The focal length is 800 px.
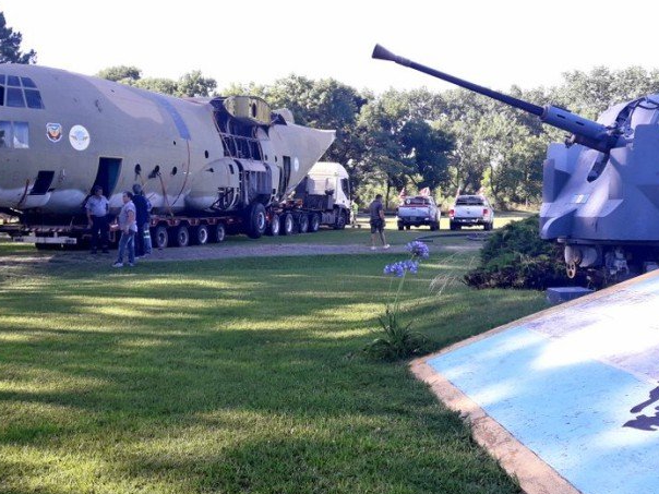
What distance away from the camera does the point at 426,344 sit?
7.89m

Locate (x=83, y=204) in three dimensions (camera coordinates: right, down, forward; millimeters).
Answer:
(-6686, -1156, 21424)

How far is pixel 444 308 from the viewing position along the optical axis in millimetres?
10585

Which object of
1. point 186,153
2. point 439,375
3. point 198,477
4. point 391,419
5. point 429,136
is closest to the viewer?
point 198,477

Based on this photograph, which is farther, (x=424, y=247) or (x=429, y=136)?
(x=429, y=136)

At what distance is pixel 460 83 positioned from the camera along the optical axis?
10509 millimetres

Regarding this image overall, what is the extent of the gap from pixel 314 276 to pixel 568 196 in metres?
6.32

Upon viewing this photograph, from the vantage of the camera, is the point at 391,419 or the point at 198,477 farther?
the point at 391,419

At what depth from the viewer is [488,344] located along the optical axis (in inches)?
273

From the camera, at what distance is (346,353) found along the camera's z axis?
26.3 feet

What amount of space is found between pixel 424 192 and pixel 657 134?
3621 cm

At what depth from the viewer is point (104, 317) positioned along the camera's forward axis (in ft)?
34.0

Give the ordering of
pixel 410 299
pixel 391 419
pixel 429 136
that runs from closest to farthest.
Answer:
1. pixel 391 419
2. pixel 410 299
3. pixel 429 136

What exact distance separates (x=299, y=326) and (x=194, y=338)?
1.39 meters

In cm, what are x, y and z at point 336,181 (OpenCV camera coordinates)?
(36, -333, 4043)

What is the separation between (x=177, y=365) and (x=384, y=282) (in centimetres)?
769

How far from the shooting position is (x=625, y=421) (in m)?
4.27

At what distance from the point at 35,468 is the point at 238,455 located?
3.83ft

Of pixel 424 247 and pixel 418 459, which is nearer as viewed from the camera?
pixel 418 459

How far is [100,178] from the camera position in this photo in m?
21.6

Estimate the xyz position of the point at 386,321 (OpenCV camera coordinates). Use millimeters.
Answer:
(679, 881, 9484)

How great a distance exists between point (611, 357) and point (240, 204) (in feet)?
80.6

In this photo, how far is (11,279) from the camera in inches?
619
